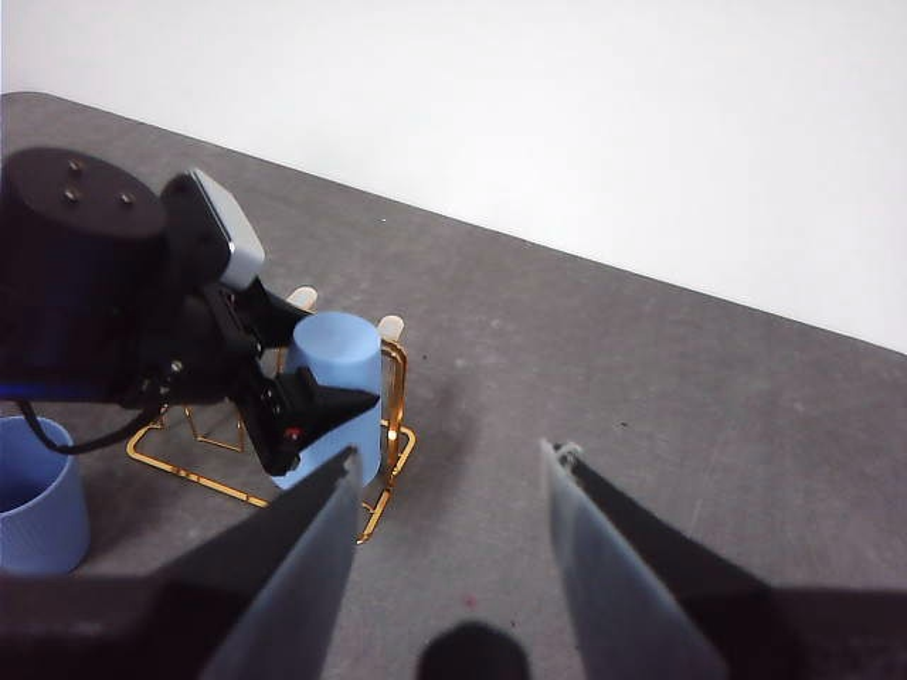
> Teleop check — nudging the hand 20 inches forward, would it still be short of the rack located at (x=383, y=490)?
nope
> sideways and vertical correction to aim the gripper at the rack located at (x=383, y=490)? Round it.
left by 3 inches, down by 10 inches
